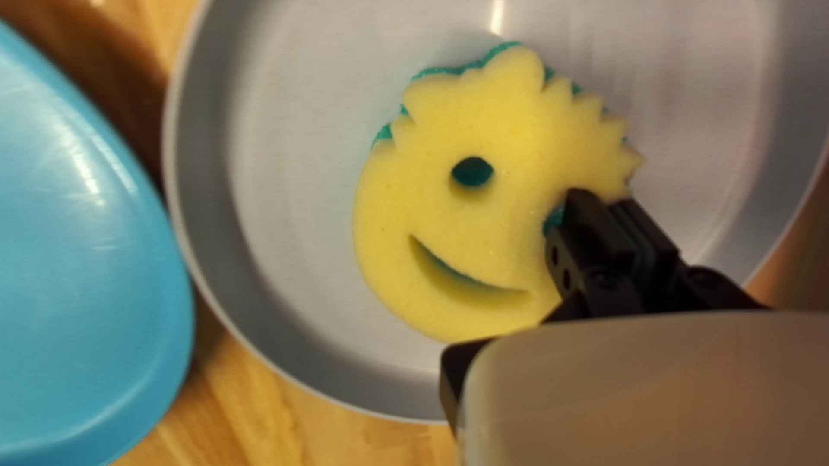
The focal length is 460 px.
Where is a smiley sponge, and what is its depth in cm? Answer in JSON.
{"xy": [502, 138], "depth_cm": 14.4}
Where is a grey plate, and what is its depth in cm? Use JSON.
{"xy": [706, 67], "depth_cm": 18.1}
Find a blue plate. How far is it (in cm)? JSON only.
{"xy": [96, 298], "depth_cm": 19.4}
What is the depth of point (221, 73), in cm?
15.1
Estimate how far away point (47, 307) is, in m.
0.193
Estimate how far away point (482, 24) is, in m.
0.162
